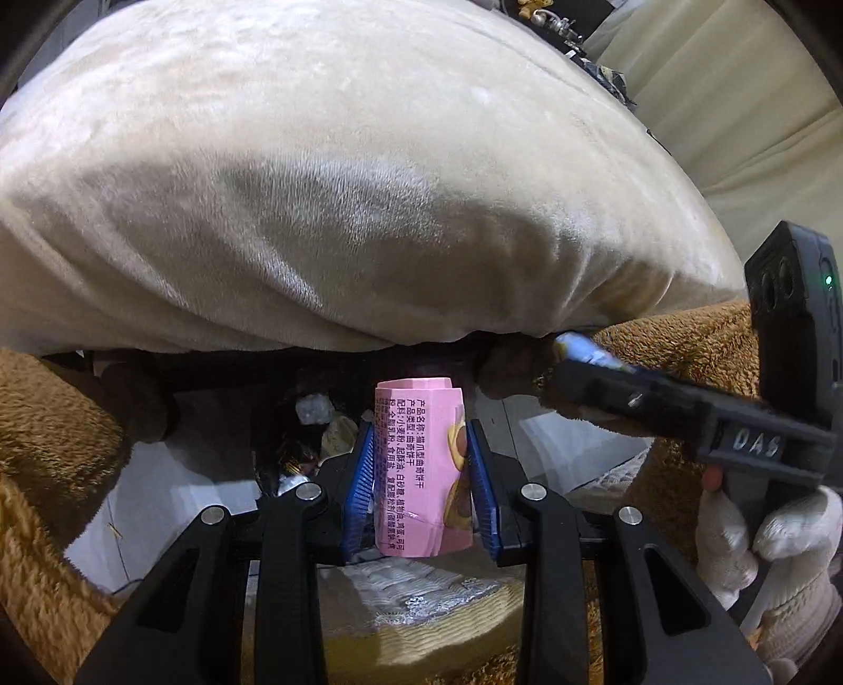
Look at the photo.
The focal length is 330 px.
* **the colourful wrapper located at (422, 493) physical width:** 3.0 cm.
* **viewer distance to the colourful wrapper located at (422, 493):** 9.4 cm.
